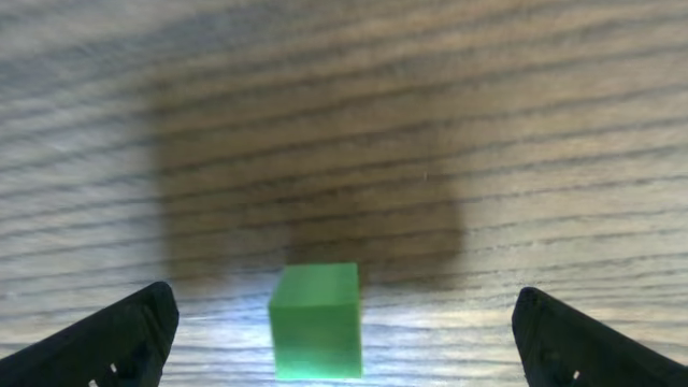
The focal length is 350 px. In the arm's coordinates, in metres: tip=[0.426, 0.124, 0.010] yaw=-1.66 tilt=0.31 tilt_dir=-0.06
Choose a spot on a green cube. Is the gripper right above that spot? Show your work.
Green cube: at (314, 307)
Where the gripper would land: (343, 305)
Error right in the image ≈ -0.008 m
Error up in the image ≈ -0.002 m
Image right, in the arm's axes = (cos(yaw), sin(yaw)) = (cos(-1.66), sin(-1.66)) = (-0.089, -0.996)
Image up, in the arm's axes = (-sin(yaw), cos(yaw)) = (0.996, -0.089)
Move = error right × image right + error up × image up = -0.008 × (-0.089, -0.996) + (-0.002) × (0.996, -0.089) = (-0.001, 0.008) m
Goal = tip + move = (0.426, 0.124) + (-0.001, 0.008) = (0.425, 0.132) m
Distance to move = √((-0.001)² + 0.008²) = 0.008 m
Lined up (within 0.02 m)? 0.008 < 0.02, so yes
